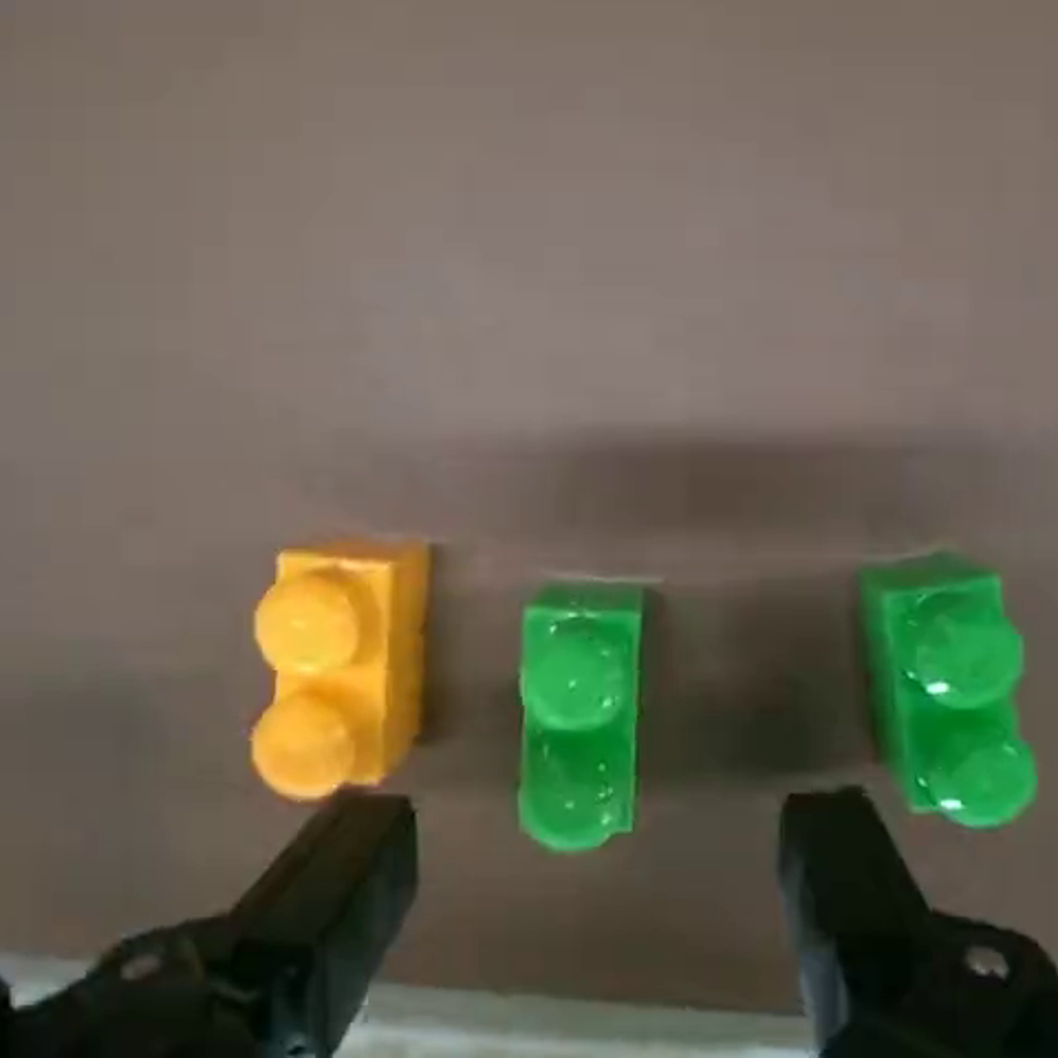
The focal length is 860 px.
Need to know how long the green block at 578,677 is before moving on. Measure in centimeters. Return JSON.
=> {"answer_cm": 7.0}
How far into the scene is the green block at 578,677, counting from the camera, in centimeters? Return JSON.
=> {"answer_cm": 20.8}
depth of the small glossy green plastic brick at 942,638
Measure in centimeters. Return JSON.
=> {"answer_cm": 20.9}
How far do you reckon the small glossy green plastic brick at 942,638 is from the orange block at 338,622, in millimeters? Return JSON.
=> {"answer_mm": 148}
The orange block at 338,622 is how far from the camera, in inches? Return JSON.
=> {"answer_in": 8.2}
